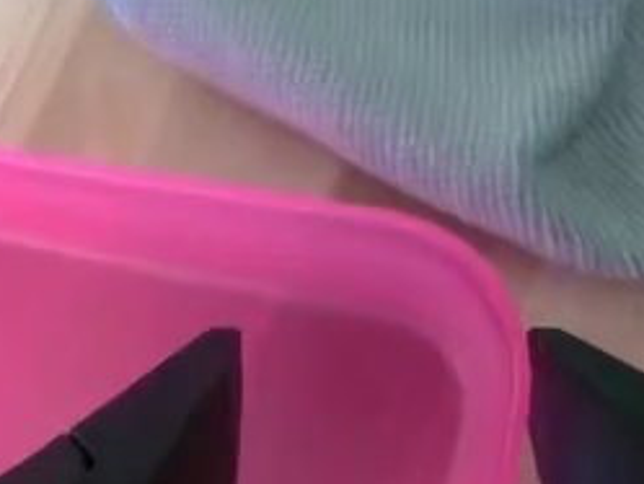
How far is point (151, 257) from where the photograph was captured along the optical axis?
17.4 centimetres

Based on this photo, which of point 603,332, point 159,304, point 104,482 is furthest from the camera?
point 159,304

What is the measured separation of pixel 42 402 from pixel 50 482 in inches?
4.68

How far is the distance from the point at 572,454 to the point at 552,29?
0.317ft

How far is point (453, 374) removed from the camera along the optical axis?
0.518 ft

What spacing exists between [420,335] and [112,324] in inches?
2.54

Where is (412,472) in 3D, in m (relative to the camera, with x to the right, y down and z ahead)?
(0.017, 0.043, 0.157)

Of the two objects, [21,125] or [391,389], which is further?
[21,125]

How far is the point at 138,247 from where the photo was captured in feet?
0.567

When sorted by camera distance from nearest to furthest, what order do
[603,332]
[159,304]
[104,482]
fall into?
1. [104,482]
2. [603,332]
3. [159,304]

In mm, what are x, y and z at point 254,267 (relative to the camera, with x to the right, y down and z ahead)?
(-13, 5, 167)

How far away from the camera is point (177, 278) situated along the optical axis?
17.4cm

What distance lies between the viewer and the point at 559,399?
0.094 m

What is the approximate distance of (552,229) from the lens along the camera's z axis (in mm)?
148

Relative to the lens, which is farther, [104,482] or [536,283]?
[536,283]

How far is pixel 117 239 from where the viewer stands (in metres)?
0.172

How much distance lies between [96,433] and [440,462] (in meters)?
0.095

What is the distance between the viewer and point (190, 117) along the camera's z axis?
0.596 ft

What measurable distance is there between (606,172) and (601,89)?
0.053 feet

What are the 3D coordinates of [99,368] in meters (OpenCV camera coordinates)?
(-0.046, 0.026, 0.175)

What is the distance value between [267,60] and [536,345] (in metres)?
0.089

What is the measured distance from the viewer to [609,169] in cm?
15.6

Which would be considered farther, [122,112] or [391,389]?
[122,112]
